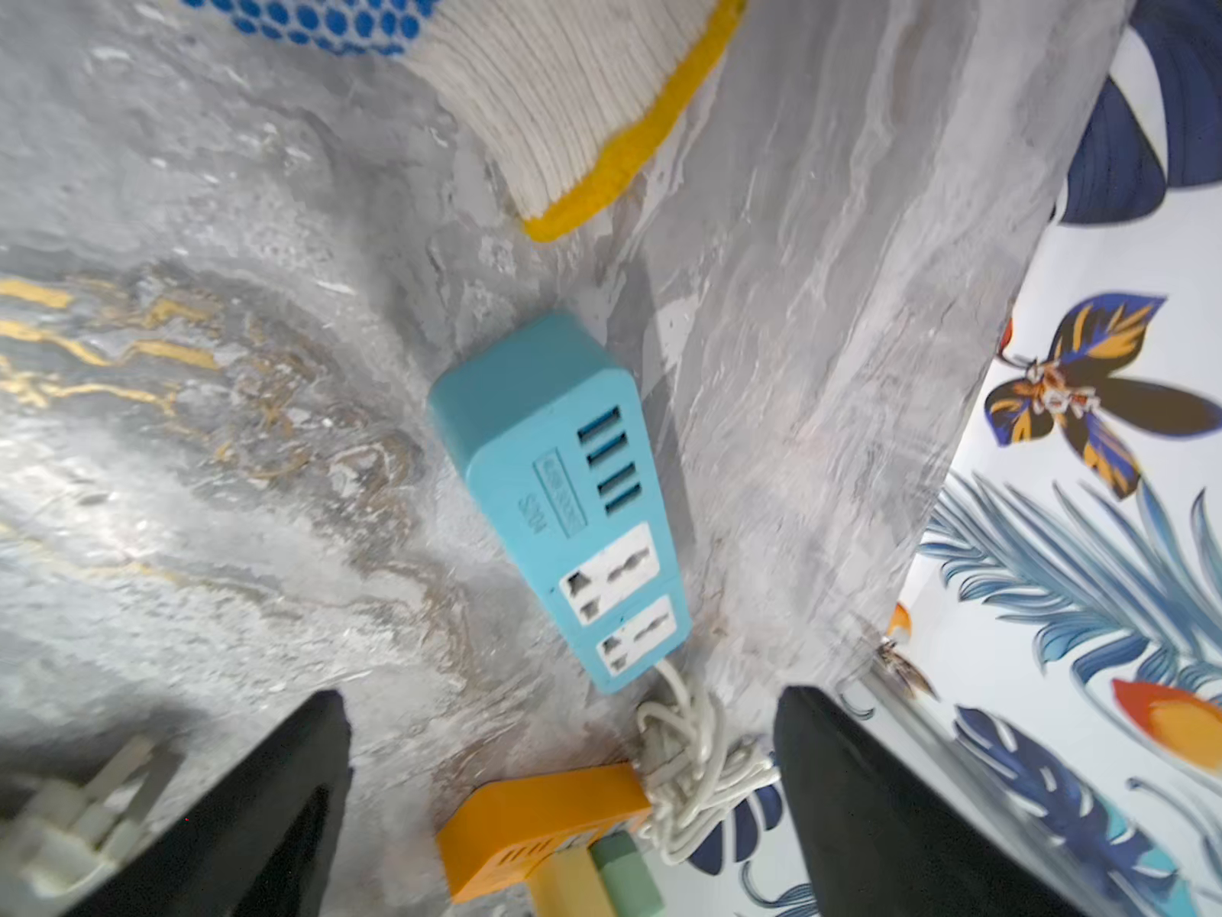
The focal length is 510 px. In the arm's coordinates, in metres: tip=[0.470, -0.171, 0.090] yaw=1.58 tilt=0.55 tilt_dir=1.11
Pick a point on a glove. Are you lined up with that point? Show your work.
Glove: pixel (561, 102)
Going straight down, the gripper lands at: (434, 450)
Gap right in the image ≈ 0.039 m
Gap up in the image ≈ 0.080 m
Image right, in the arm's axes = (cos(yaw), sin(yaw)) = (cos(1.58), sin(1.58)) = (-0.009, 1.000)
Image up, in the arm's axes = (-sin(yaw), cos(yaw)) = (-1.000, -0.009)
Move = gap right · image right + gap up · image up = 0.039 · (-0.009, 1.000) + 0.080 · (-1.000, -0.009) = (-0.080, 0.038) m
New position = tip + move = (0.470, -0.171) + (-0.080, 0.038) = (0.390, -0.133) m
Length of the move = √((-0.080)² + 0.038²) = 0.089 m
Lined up (within 0.02 m)? 0.089 ≥ 0.02, so no
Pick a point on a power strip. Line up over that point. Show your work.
Power strip: pixel (545, 443)
Going straight down, the gripper lands at: (434, 450)
Gap right in the image ≈ 0.021 m
Gap up in the image ≈ 0.018 m
Image right, in the arm's axes = (cos(yaw), sin(yaw)) = (cos(1.58), sin(1.58)) = (-0.009, 1.000)
Image up, in the arm's axes = (-sin(yaw), cos(yaw)) = (-1.000, -0.009)
Move = gap right · image right + gap up · image up = 0.021 · (-0.009, 1.000) + 0.018 · (-1.000, -0.009) = (-0.018, 0.021) m
New position = tip + move = (0.470, -0.171) + (-0.018, 0.021) = (0.452, -0.150) m
Length of the move = √((-0.018)² + 0.021²) = 0.028 m
Lined up to begin with (within 0.02 m)? 0.028 ≥ 0.02, so no
